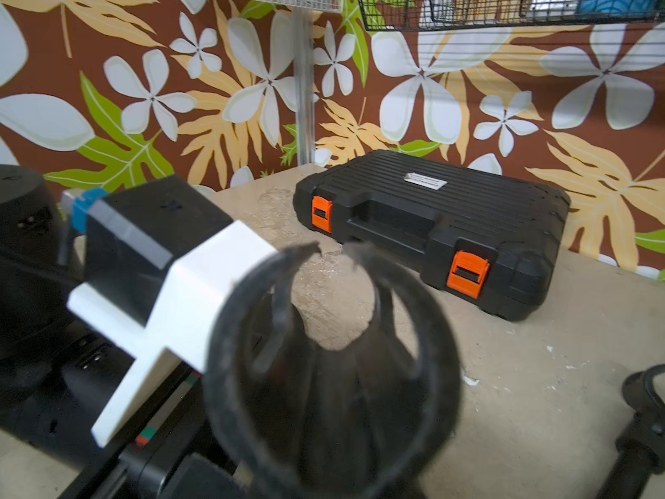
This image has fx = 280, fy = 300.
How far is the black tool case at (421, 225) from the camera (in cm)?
36.5
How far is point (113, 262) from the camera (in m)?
0.073
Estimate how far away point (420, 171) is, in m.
0.509
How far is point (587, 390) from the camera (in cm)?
26.0
